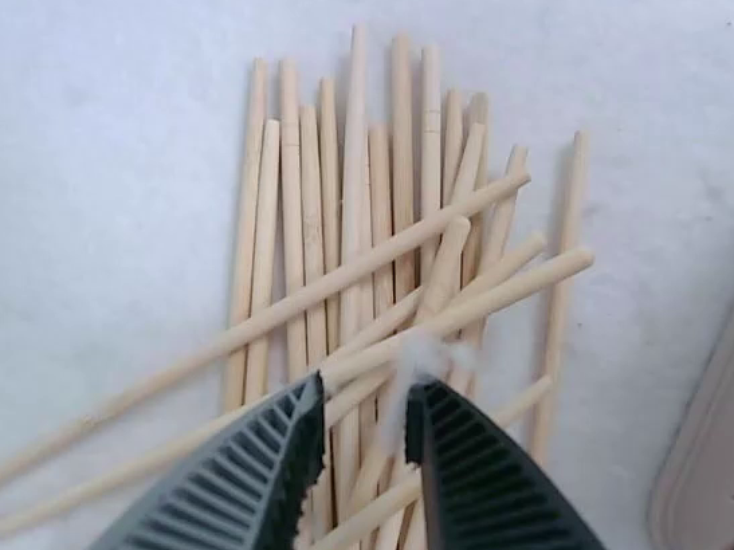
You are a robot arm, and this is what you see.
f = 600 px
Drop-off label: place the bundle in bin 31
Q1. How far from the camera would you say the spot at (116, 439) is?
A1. From the lens, the spot at (116, 439) is about 6.9 inches away.

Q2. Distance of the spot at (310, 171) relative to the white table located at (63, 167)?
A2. In the real scene, the white table located at (63, 167) and the spot at (310, 171) are separated by 2.9 inches, point to point.

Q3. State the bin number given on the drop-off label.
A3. The label gives bin 31.

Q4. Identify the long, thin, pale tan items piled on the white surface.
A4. They are wooden sticks that look like chopsticks.

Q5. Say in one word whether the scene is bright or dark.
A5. Bright

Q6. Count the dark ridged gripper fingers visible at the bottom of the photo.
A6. There are two dark ridged gripper fingers.

